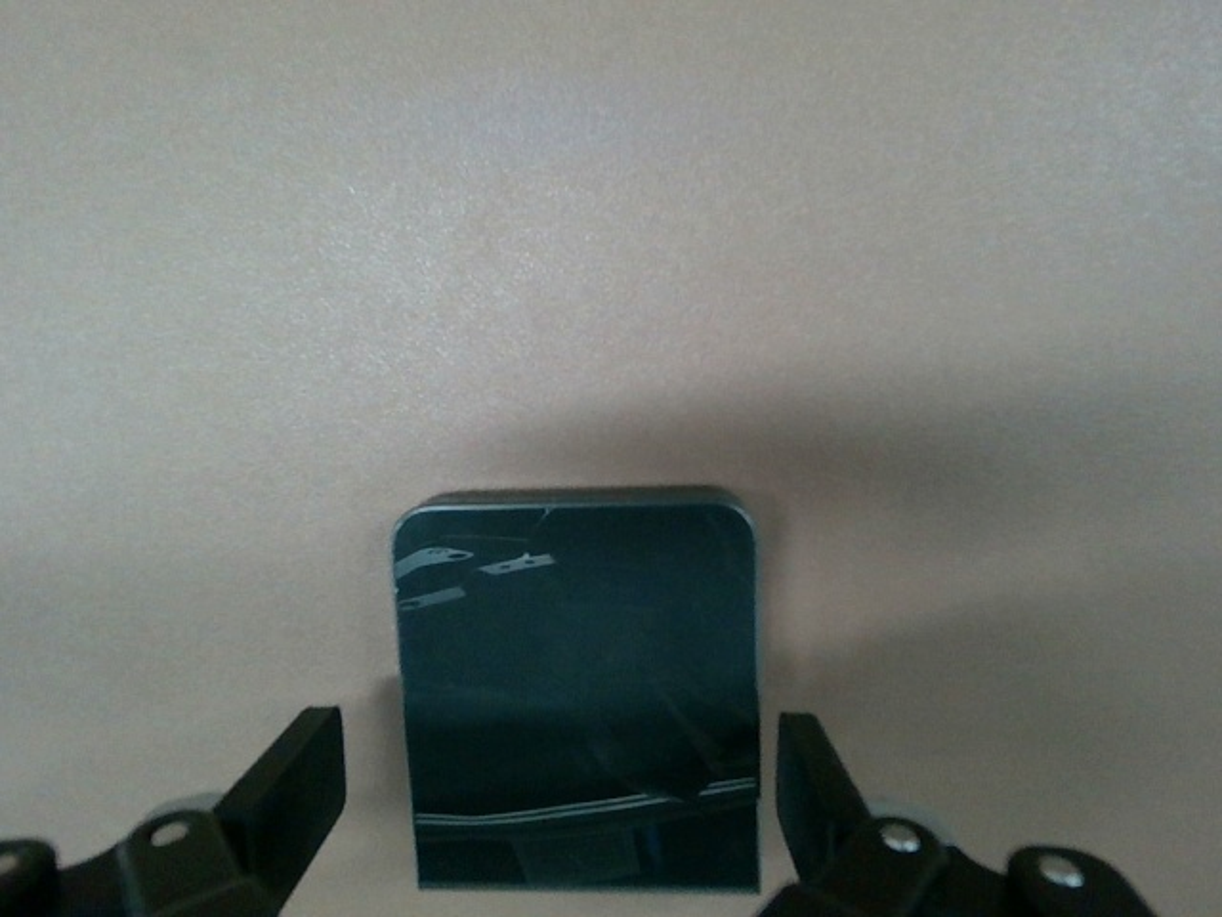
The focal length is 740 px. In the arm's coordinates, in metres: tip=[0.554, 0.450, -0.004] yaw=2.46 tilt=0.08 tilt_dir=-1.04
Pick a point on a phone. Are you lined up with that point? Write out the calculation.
Phone: at (575, 688)
Spot straight below the gripper: (567, 730)
Error right in the image ≈ 0.004 m
Error up in the image ≈ 0.015 m
Image right, in the arm's axes = (cos(yaw), sin(yaw)) = (cos(2.46), sin(2.46)) = (-0.777, 0.630)
Image up, in the arm's axes = (-sin(yaw), cos(yaw)) = (-0.630, -0.777)
Move = error right · image right + error up · image up = 0.004 · (-0.777, 0.630) + 0.015 · (-0.630, -0.777) = (-0.013, -0.009) m
New position = tip + move = (0.554, 0.450) + (-0.013, -0.009) = (0.541, 0.441) m
Distance to move = √((-0.013)² + (-0.009)²) = 0.016 m
Lined up (within 0.02 m)? 0.016 < 0.02, so yes
